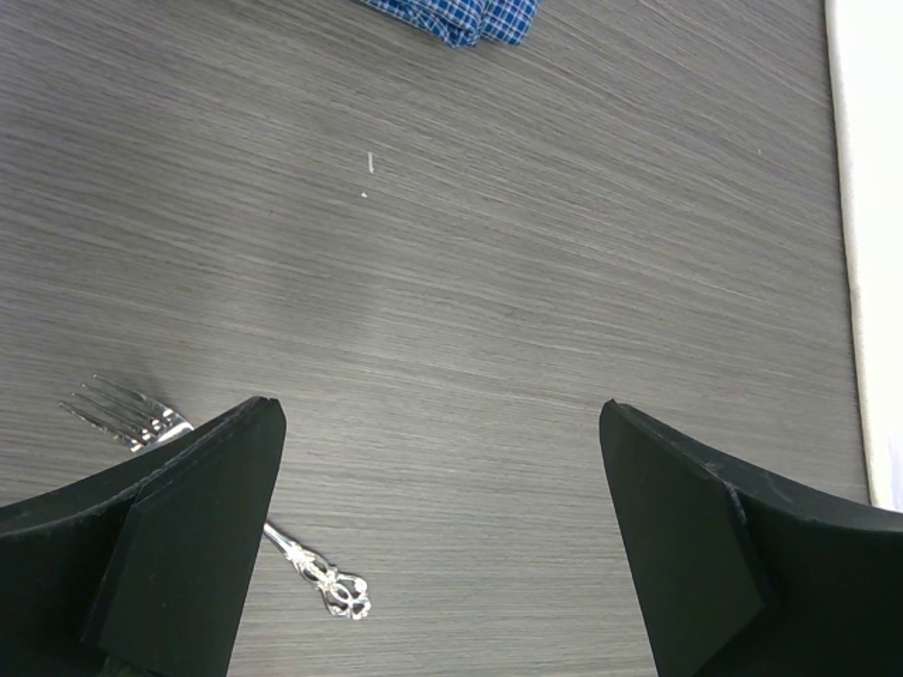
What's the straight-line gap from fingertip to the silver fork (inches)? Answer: 7.7
